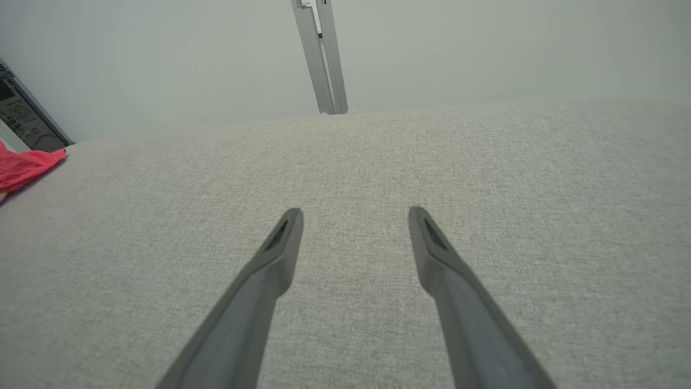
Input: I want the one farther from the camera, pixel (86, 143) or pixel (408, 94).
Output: pixel (408, 94)
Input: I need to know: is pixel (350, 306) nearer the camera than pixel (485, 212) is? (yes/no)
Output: yes
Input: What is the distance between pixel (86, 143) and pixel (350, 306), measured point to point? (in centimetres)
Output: 58
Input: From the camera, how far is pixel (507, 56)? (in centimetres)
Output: 52
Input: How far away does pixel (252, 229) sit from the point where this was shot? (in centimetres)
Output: 21
